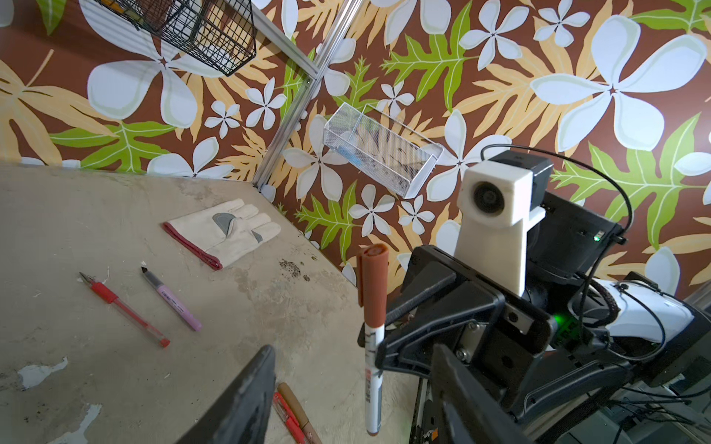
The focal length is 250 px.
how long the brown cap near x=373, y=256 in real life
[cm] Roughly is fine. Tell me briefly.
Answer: 4 cm.
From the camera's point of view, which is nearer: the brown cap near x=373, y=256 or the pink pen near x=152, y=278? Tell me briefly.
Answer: The brown cap is closer.
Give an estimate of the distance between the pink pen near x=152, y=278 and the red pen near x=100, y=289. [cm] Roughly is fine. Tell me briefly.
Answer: They're about 6 cm apart.
